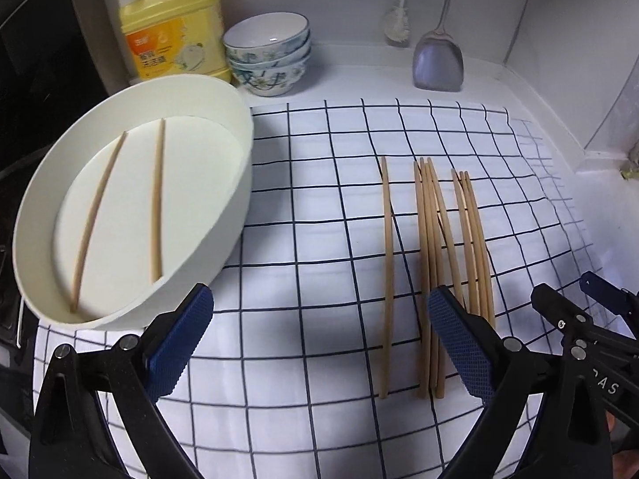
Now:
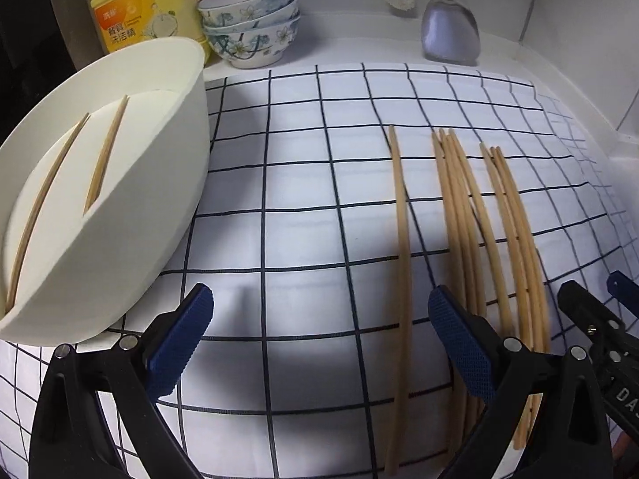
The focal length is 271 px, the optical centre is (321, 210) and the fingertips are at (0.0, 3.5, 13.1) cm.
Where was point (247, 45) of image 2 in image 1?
[267, 80]
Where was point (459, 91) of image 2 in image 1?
[439, 123]
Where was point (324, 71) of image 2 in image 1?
[331, 106]
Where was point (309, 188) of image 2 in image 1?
[324, 206]
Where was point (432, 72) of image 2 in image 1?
[418, 107]
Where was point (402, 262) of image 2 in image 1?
[387, 258]
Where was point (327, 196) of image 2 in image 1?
[337, 212]
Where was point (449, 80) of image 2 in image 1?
[432, 112]
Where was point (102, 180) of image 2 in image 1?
[161, 195]
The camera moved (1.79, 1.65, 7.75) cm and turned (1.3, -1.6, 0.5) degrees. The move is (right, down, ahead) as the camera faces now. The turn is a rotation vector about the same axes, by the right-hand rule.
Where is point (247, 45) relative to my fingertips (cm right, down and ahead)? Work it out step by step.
Match in image 1: (267, 80)
Lens distortion: too large to triangulate
Depth by eye ≈ 24.1 cm
Right of the camera ≈ -7.9 cm
Down from the camera ≈ -17.6 cm
Offset = (right, down, depth) - fingertips = (-7.9, -17.6, 24.1) - (0.0, 3.5, 13.1) = (-7.9, -21.1, 11.0) cm
Between the fingers? no
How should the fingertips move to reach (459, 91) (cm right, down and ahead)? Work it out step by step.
Match in image 1: (439, 123)
Lens distortion: too large to triangulate
Depth by eye ≈ 24.2 cm
Right of the camera ≈ 14.7 cm
Down from the camera ≈ -12.7 cm
Offset = (right, down, depth) - fingertips = (14.7, -12.7, 24.2) - (0.0, 3.5, 13.1) = (14.7, -16.2, 11.1) cm
Between the fingers? no
